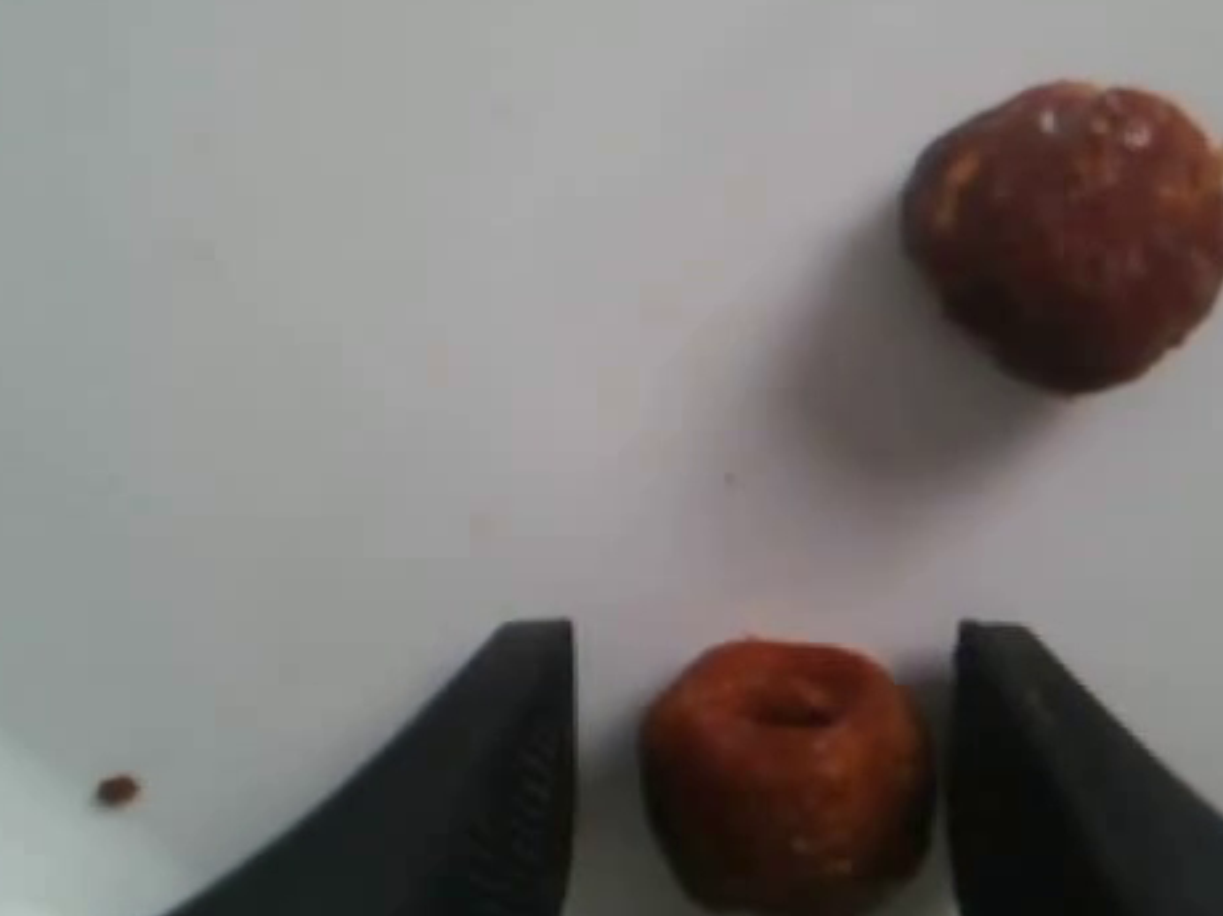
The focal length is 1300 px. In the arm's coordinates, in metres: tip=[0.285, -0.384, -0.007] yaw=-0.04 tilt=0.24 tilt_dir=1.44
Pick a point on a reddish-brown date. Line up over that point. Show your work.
Reddish-brown date: pixel (791, 784)
Spot straight below the gripper: (779, 717)
Offset right in the image ~ 0.001 m
Offset up in the image ~ -0.001 m
Image right, in the arm's axes = (cos(yaw), sin(yaw)) = (cos(-0.04), sin(-0.04)) = (0.999, -0.040)
Image up, in the arm's axes = (-sin(yaw), cos(yaw)) = (0.040, 0.999)
Move = offset right * image right + offset up * image up = 0.001 * (0.999, -0.040) + (-0.001) * (0.040, 0.999) = (0.001, -0.001) m
Goal = tip + move = (0.285, -0.384) + (0.001, -0.001) = (0.286, -0.385) m
Length of the move = sqrt(0.001**2 + (-0.001)**2) = 0.001 m
Already lined up (within 0.02 m)? 0.001 < 0.02, so yes
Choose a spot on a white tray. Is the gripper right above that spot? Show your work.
White tray: pixel (319, 192)
Spot straight below the gripper: (779, 717)
Offset right in the image ~ -0.044 m
Offset up in the image ~ 0.047 m
Image right, in the arm's axes = (cos(yaw), sin(yaw)) = (cos(-0.04), sin(-0.04)) = (0.999, -0.040)
Image up, in the arm's axes = (-sin(yaw), cos(yaw)) = (0.040, 0.999)
Move = offset right * image right + offset up * image up = -0.044 * (0.999, -0.040) + 0.047 * (0.040, 0.999) = (-0.042, 0.049) m
Goal = tip + move = (0.285, -0.384) + (-0.042, 0.049) = (0.243, -0.335) m
Length of the move = sqrt((-0.042)**2 + 0.049**2) = 0.065 m
Lined up (within 0.02 m)? 0.065 >= 0.02, so no
